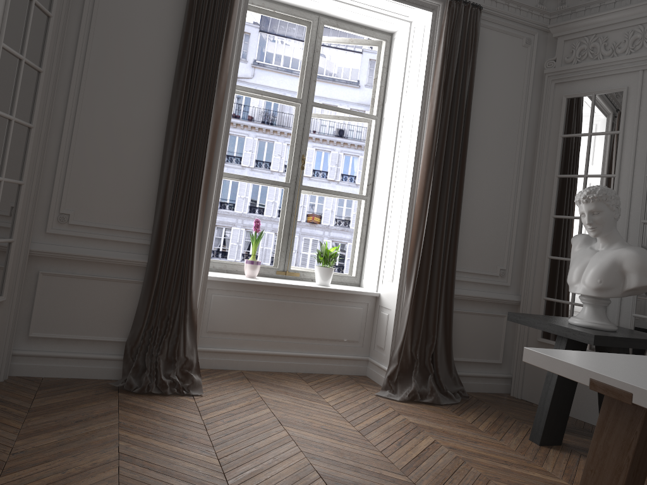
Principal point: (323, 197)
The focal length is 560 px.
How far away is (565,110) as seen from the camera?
4603 mm

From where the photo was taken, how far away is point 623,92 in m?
4.24

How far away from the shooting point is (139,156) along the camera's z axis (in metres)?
3.72

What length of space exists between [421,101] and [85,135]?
2.50 metres

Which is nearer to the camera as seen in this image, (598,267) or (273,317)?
(598,267)

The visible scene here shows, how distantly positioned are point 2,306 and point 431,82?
335 centimetres

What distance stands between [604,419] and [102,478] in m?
1.98

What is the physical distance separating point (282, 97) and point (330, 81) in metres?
3.31

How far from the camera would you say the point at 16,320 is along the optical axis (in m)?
3.36

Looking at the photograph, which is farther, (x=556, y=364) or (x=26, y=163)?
(x=26, y=163)

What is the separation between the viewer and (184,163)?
373cm

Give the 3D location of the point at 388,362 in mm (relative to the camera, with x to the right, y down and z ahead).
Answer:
(503, 1281, 4334)

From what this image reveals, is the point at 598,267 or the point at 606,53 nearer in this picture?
the point at 598,267

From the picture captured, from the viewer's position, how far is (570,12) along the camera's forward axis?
4.74 meters

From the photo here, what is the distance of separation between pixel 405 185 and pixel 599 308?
165 cm

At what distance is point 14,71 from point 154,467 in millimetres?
2132

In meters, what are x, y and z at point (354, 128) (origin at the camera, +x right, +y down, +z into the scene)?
(0.45, -0.98, 7.95)

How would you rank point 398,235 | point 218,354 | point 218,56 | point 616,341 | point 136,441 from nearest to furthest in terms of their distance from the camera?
point 136,441, point 616,341, point 218,56, point 218,354, point 398,235

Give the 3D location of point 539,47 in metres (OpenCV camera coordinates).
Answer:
(1.89, -1.31, 4.88)

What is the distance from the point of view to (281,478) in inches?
98.7

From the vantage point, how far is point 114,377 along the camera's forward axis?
11.8 ft

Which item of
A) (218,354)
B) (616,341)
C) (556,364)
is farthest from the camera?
(218,354)

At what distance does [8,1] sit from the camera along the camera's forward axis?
2791mm
